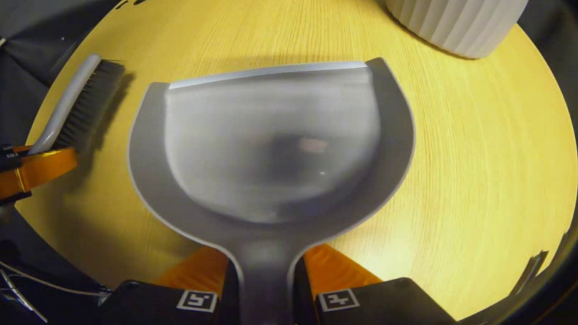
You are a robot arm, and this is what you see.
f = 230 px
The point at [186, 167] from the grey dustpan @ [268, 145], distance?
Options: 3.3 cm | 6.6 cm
6.6 cm
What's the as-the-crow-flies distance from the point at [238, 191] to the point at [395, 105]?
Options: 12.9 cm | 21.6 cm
12.9 cm
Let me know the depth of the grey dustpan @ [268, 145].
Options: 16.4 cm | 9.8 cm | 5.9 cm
16.4 cm
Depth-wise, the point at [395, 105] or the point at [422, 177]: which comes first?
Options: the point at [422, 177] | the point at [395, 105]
the point at [395, 105]
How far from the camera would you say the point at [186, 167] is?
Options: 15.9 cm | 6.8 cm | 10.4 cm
15.9 cm
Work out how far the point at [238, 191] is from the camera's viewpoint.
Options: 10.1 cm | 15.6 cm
15.6 cm
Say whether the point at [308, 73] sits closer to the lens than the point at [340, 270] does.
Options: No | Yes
No
